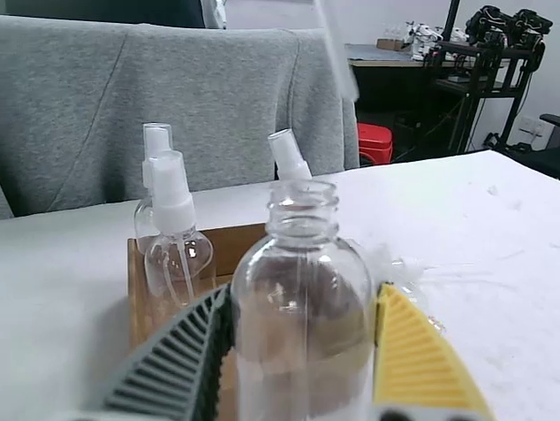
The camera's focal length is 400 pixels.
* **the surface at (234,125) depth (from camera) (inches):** 21.4
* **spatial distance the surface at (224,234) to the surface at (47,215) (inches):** 10.8
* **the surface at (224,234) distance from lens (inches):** 14.9
